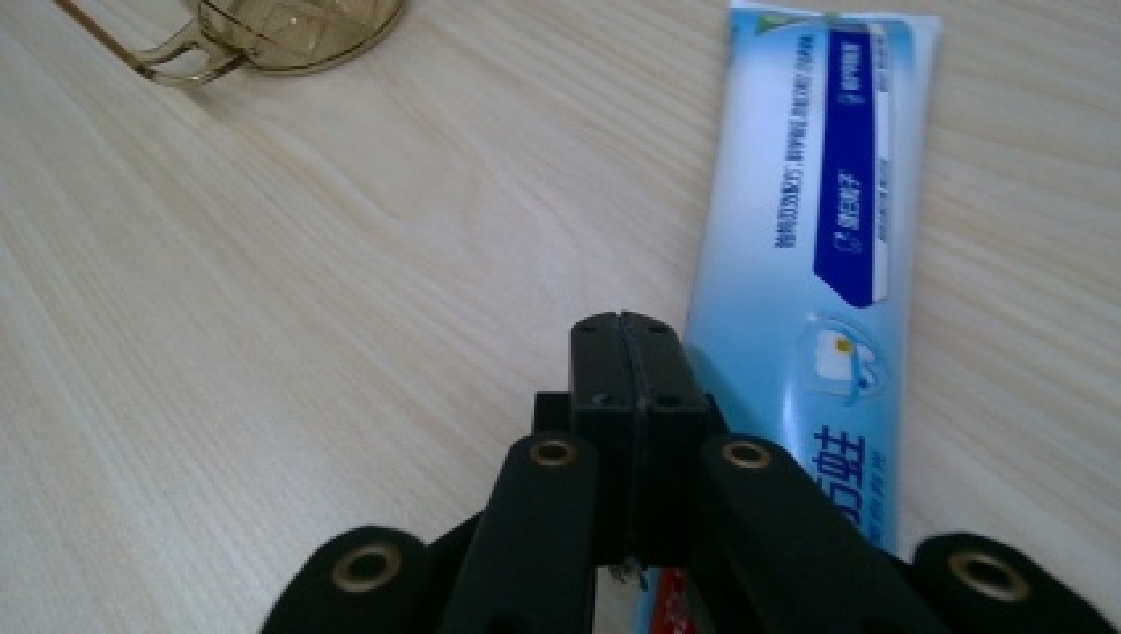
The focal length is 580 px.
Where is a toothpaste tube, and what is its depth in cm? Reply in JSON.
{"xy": [797, 331], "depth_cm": 11.5}
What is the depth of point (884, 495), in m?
0.106
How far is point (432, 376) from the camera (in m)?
0.136
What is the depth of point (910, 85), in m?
0.138
